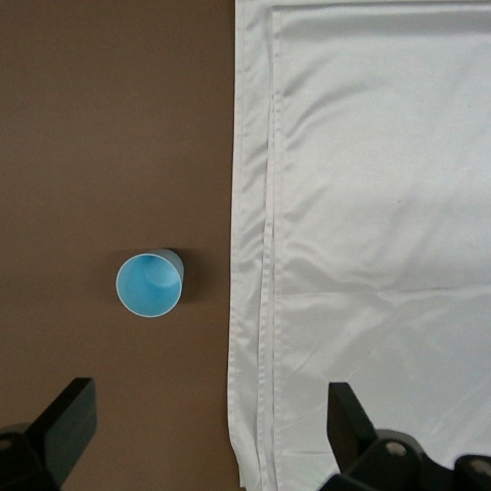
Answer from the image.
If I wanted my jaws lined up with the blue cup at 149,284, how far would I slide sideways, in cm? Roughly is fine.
left: 11 cm
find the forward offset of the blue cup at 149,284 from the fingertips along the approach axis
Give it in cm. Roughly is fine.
37 cm
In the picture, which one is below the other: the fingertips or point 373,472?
point 373,472
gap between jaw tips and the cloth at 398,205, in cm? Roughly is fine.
43 cm
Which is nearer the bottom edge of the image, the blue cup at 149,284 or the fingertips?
the fingertips
